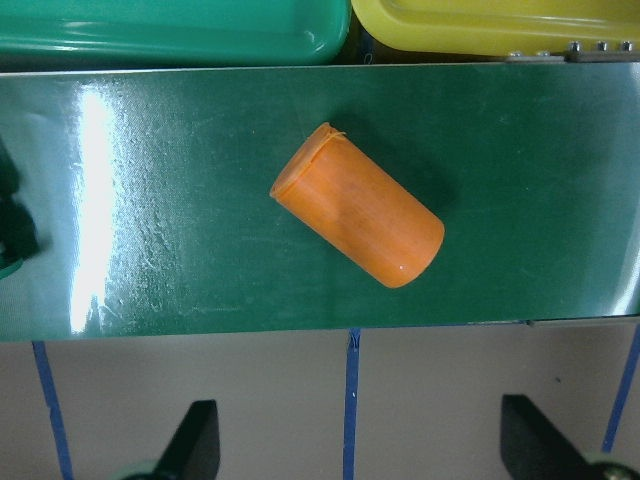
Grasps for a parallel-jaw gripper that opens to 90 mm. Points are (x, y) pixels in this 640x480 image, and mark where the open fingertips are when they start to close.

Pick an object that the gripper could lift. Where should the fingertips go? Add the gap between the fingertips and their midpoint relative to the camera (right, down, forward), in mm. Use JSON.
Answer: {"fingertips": [[315, 248], [399, 153]], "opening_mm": 66, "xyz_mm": [18, -19, 241]}

